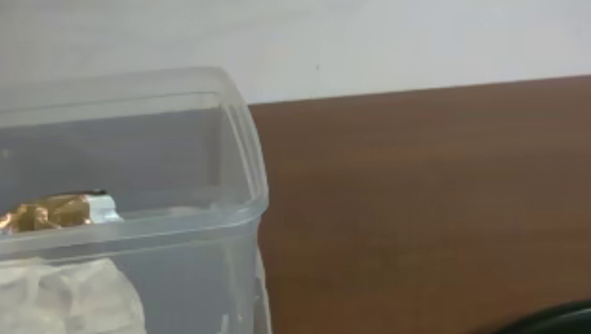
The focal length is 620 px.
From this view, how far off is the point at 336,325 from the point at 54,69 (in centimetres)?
37.0

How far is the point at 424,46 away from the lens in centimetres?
62.7

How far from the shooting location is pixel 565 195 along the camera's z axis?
0.47 meters

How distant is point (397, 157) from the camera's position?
52.5 cm

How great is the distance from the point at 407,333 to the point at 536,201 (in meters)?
0.18

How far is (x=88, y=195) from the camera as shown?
395 millimetres

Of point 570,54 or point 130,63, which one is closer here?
point 130,63

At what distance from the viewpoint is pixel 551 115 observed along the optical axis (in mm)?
594

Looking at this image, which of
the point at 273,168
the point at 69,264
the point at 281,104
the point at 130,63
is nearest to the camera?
the point at 69,264

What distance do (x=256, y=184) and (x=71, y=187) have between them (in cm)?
22.0

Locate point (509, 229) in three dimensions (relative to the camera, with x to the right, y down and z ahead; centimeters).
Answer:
(14.2, 4.3, 43.3)

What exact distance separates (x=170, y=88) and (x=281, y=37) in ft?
0.67

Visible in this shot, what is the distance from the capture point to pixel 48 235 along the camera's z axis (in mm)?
245

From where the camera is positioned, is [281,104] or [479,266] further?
[281,104]

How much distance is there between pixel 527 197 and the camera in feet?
1.54

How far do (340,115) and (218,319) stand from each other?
33.5cm

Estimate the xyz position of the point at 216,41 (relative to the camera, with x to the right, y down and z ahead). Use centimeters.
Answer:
(-7.5, -11.8, 58.0)

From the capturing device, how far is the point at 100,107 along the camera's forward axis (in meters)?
0.42

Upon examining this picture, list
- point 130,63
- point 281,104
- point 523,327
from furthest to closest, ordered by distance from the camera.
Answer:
point 281,104 → point 130,63 → point 523,327

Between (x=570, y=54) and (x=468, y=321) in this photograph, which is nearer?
(x=468, y=321)

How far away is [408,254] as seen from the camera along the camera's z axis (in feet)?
1.34

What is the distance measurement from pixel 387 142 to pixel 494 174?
9.4cm

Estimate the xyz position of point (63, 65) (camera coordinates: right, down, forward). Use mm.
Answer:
(-216, -94, 559)
